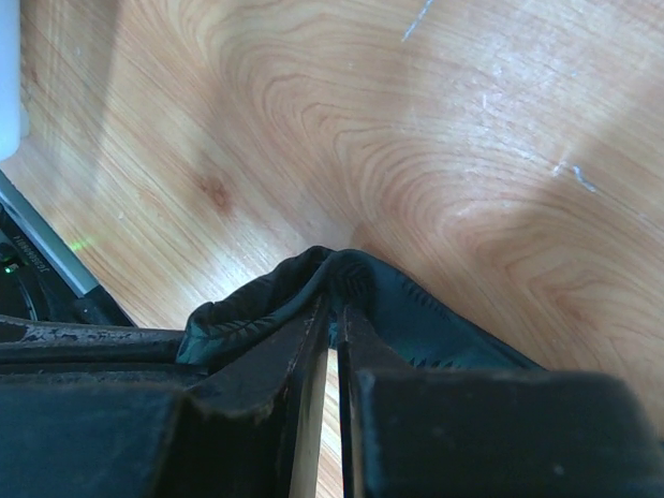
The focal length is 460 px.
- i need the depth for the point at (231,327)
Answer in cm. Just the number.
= 11.3
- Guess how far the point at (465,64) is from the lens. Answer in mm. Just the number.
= 109
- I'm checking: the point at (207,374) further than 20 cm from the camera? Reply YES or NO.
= NO
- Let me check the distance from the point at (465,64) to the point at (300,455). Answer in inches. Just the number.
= 3.7
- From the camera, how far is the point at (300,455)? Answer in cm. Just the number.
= 8.9
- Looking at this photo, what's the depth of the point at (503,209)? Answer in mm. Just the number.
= 116
